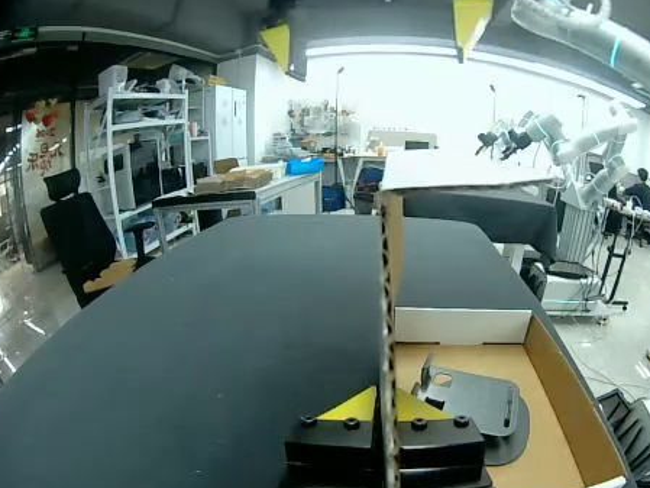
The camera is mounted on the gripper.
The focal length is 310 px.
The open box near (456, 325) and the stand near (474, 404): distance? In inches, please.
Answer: About 3.9 in
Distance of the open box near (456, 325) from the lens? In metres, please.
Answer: About 0.262 m
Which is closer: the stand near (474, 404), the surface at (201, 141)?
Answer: The stand near (474, 404)
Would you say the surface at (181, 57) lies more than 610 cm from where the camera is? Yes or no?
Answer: No
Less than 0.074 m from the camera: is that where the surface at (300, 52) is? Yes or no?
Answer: No
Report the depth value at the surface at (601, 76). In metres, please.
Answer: About 2.552 m
